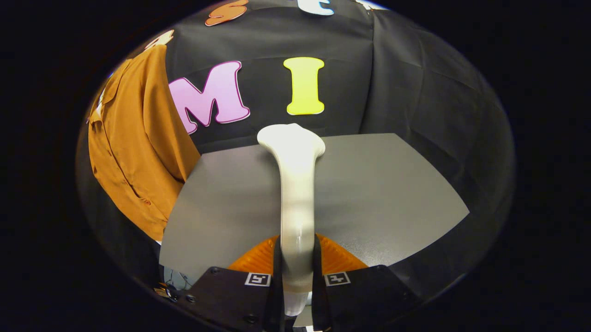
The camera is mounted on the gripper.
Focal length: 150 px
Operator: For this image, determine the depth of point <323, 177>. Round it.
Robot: ~0.25 m
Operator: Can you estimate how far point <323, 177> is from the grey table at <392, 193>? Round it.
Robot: ~0.12 m
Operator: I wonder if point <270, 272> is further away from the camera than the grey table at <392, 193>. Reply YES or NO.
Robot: NO
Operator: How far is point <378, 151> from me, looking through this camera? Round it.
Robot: ~0.30 m
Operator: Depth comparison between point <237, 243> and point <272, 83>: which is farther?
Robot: point <272, 83>
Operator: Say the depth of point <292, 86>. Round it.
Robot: ~0.52 m
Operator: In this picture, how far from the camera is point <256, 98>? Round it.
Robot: ~0.53 m
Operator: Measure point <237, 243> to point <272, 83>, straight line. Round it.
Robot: ~0.61 m
